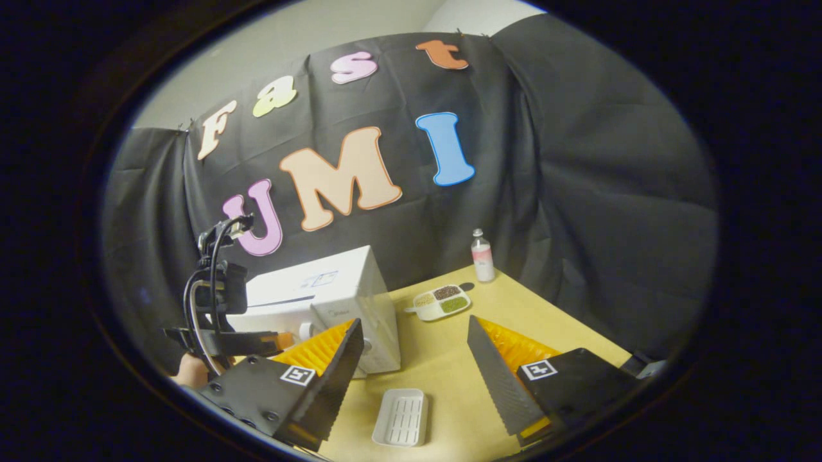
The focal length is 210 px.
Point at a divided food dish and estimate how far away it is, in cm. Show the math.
Position in the image: (440, 301)
Edges: (414, 312), (467, 293)
Size in pixels = √((467 − 414)² + (312 − 293)²) = 56 px
Real size ≈ 16.2 cm
Distance = focal length × real size / size in pixels = 210 × 16.2 / 56 = 60.8 cm
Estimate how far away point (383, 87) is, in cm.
54.9
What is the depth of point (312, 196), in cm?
62.1
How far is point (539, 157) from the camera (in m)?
0.67
